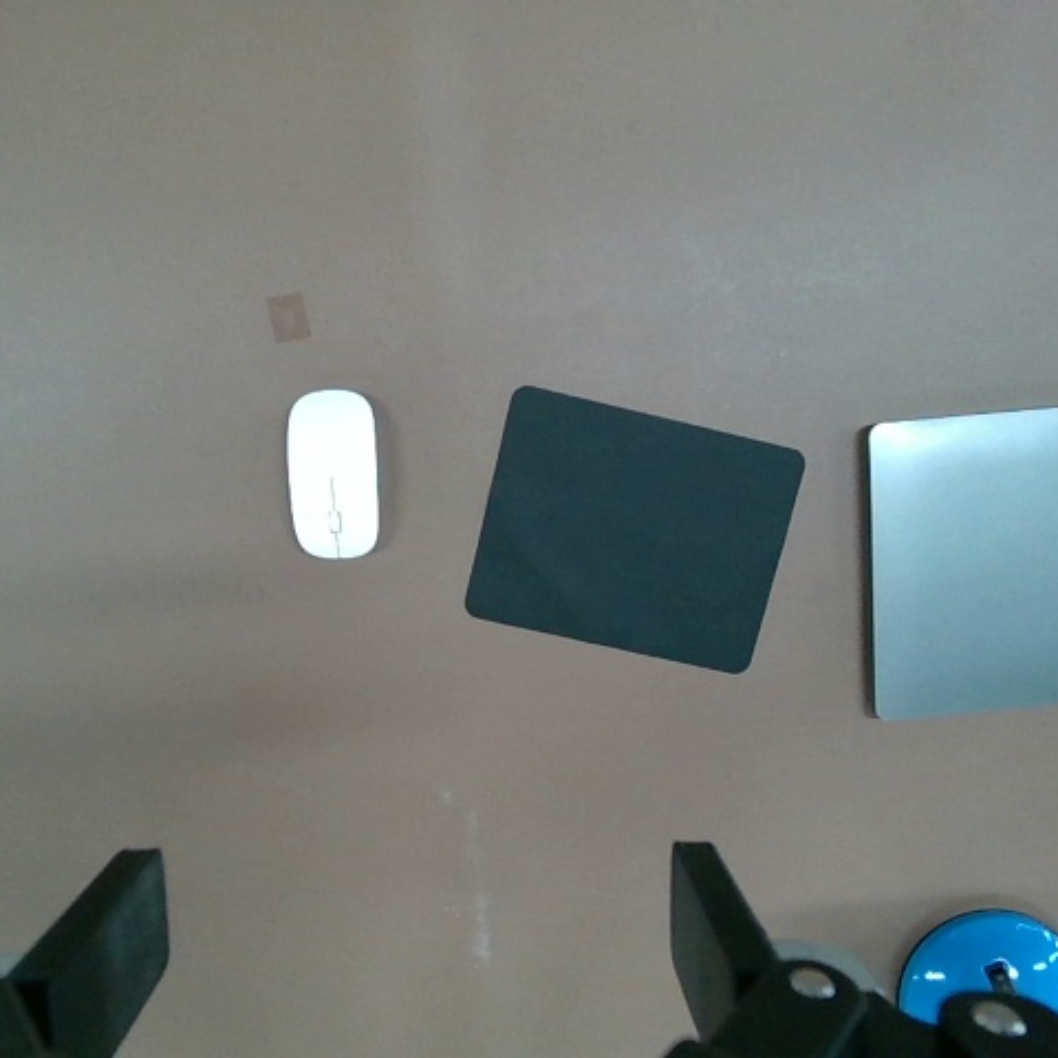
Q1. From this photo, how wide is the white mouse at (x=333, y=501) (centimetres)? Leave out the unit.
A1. 5.7

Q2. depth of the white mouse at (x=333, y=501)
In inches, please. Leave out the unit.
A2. 22.4

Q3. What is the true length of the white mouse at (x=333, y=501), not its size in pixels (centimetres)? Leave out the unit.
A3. 11.2

